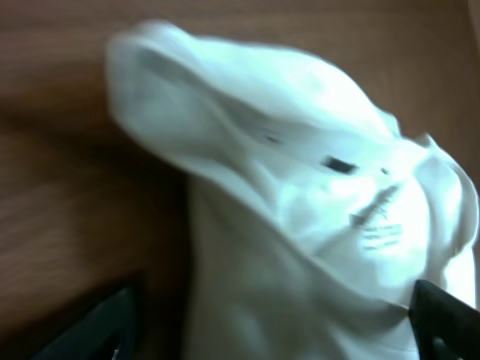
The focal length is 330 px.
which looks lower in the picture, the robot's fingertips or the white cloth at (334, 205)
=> the robot's fingertips
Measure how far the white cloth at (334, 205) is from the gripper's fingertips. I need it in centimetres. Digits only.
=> 3.6
